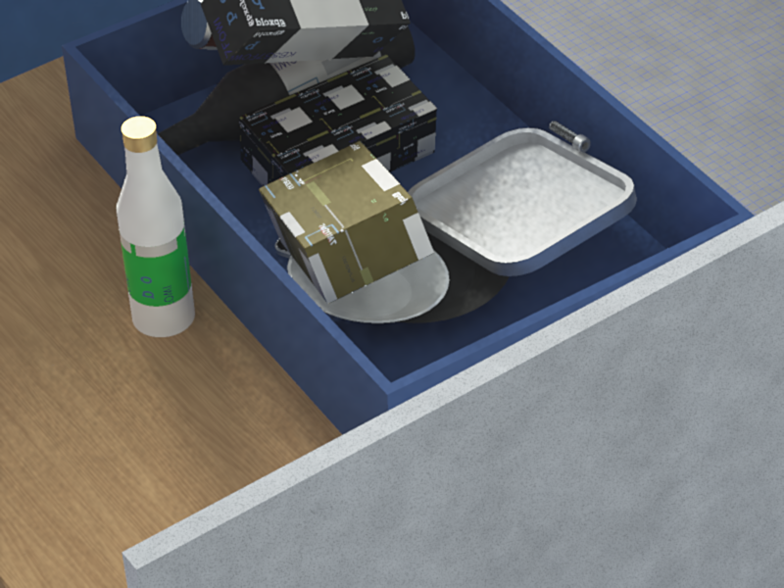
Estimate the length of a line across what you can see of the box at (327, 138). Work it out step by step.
Actual size ≈ 19.1 cm
Edge pixels: (251, 171), (426, 96)
Size in pixels = sqrt((426 - 251)^2 + (171 - 96)^2) = 190 px
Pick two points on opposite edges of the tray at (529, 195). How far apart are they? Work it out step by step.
Actual size ≈ 17.0 cm
Edge pixels: (448, 243), (594, 158)
Size in pixels = sqrt((594 - 448)^2 + (243 - 158)^2) = 169 px
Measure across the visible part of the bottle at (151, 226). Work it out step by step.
Actual size ≈ 5.8 cm
Edge pixels: (120, 230), (183, 222)
Size in pixels = sqrt((183 - 120)^2 + (230 - 222)^2) = 64 px
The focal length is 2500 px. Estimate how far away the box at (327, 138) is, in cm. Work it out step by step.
Distance = focal length * actual size / size in pixels = 2500 * 19.1 / 190 = 251.3 cm
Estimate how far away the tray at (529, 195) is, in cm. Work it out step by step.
Distance = focal length * actual size / size in pixels = 2500 * 17.0 / 169 = 251.5 cm
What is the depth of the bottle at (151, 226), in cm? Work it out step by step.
Distance = focal length * actual size / size in pixels = 2500 * 5.8 / 64 = 226.6 cm
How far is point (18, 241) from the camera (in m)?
2.47
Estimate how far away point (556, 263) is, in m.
2.41
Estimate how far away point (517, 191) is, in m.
2.41
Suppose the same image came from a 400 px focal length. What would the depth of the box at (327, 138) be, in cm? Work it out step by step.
Distance = focal length * actual size / size in pixels = 400 * 19.1 / 190 = 40.2 cm
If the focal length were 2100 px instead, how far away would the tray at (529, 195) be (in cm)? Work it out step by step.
Distance = focal length * actual size / size in pixels = 2100 * 17.0 / 169 = 211.2 cm
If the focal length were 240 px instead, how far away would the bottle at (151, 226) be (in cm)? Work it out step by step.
Distance = focal length * actual size / size in pixels = 240 * 5.8 / 64 = 21.8 cm
